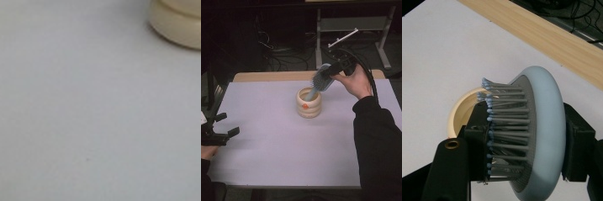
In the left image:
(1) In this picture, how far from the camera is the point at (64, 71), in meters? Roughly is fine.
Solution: roughly 0.32 meters
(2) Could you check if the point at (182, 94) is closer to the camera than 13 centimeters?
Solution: no
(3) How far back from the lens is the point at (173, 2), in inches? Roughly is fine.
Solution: roughly 13 inches
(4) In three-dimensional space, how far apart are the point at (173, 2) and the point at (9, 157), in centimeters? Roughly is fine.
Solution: roughly 20 centimeters
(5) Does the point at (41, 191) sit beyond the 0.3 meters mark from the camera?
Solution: no
